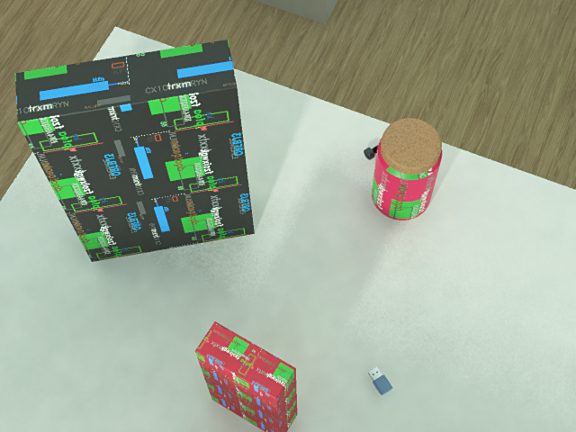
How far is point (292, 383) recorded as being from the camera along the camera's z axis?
2.808 feet

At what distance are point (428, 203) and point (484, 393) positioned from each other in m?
0.239

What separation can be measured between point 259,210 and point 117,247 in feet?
0.593

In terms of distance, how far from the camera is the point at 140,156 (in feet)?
2.907

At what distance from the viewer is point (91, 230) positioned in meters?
1.006

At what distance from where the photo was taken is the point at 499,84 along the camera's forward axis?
2.181 metres

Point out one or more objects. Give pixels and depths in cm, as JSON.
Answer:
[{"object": "box", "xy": [141, 148], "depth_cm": 87.3}, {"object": "jar", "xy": [406, 168], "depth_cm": 98.3}]

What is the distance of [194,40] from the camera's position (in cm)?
225.9

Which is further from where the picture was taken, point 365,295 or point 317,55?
point 317,55

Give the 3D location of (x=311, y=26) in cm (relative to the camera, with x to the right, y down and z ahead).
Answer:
(6.1, -48.5, 227.2)

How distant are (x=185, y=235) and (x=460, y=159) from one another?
36.3cm

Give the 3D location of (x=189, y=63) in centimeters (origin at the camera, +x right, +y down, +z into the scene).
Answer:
(-9.2, -14.2, 82.5)

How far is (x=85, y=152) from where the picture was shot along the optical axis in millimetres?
862

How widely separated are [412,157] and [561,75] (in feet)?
4.418

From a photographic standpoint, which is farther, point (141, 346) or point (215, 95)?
point (141, 346)

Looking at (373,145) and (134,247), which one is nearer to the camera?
(134,247)

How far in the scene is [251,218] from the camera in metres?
1.051

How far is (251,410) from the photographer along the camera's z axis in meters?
0.926
